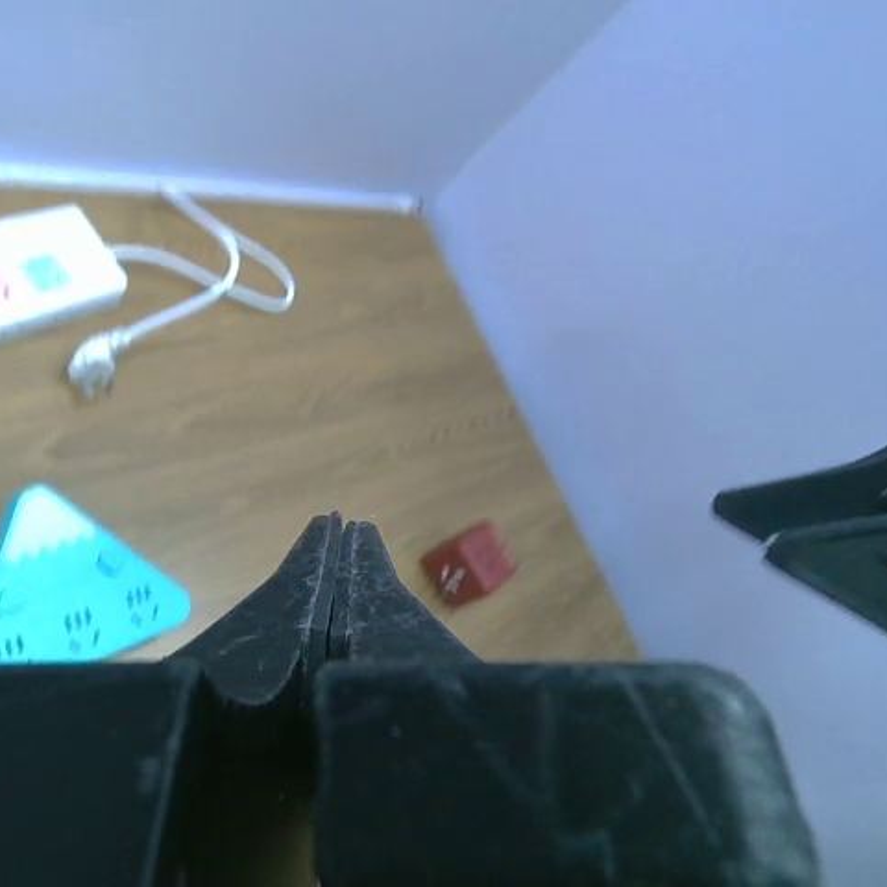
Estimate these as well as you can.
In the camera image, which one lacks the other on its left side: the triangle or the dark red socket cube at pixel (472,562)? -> the triangle
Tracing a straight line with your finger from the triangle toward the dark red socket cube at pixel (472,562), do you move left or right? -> right
